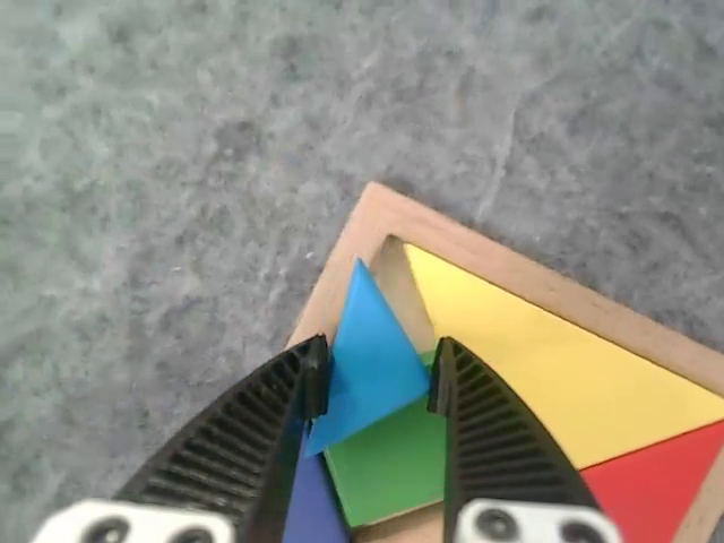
<question>Tell me the distance between the camera and the spot at (449, 85). Answer in meters.</question>
<answer>0.138 m</answer>
<question>distance from camera to the spot at (195, 294), in meters?</question>
<answer>0.140 m</answer>
<question>What is the Euclidean distance between the spot at (195, 294) and the spot at (158, 195), in meters?</question>
<answer>0.028 m</answer>
<question>What's the 3D distance the spot at (449, 85) to the spot at (481, 104), in meters?</question>
<answer>0.010 m</answer>
<question>How far off is the spot at (93, 494) from whoever took this picture, in meters?</question>
<answer>0.144 m</answer>
<question>What is the distance between the spot at (196, 376) and the spot at (391, 483), measured point to point, in meters?</question>
<answer>0.061 m</answer>
